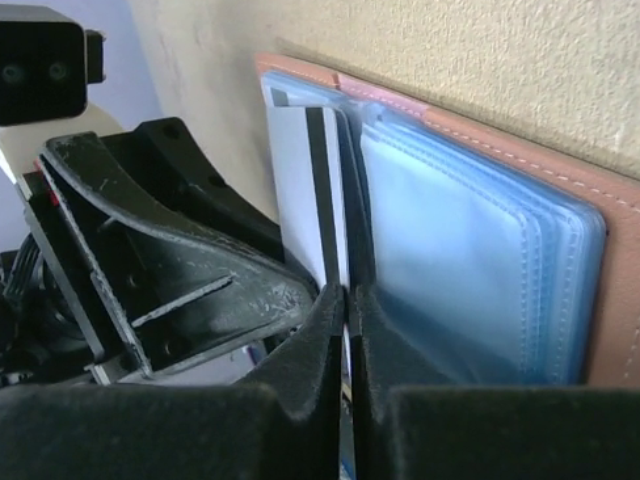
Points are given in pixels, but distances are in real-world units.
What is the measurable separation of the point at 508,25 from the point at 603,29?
0.74 inches

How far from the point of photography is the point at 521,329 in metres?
0.091

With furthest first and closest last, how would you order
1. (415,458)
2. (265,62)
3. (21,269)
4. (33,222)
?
(21,269) → (33,222) → (265,62) → (415,458)

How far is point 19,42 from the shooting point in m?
0.202

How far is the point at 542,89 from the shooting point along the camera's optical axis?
0.266 feet

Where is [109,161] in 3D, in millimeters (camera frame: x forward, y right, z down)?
(206, -82, -31)

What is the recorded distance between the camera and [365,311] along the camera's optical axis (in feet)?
0.384

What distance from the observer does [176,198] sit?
0.734 feet

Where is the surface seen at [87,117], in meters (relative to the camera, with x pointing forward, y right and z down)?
(0.238, -0.105, -0.056)

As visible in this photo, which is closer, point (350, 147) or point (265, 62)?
point (350, 147)

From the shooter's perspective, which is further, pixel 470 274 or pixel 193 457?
pixel 470 274

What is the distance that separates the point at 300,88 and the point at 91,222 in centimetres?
10.0

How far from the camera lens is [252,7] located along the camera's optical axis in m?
0.201

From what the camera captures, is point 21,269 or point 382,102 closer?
point 382,102

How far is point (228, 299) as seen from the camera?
18.5 cm

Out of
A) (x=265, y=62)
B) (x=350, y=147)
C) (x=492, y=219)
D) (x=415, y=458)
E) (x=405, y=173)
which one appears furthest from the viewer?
(x=265, y=62)

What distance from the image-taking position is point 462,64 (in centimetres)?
9.7

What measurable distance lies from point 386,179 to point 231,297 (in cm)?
8.6

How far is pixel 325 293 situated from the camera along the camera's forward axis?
5.27 inches

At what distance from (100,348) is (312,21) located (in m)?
0.147

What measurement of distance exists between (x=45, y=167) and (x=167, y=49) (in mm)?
272

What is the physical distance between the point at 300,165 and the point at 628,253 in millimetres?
103

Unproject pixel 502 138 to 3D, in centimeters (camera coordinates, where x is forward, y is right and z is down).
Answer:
(9.0, 3.3, -1.8)
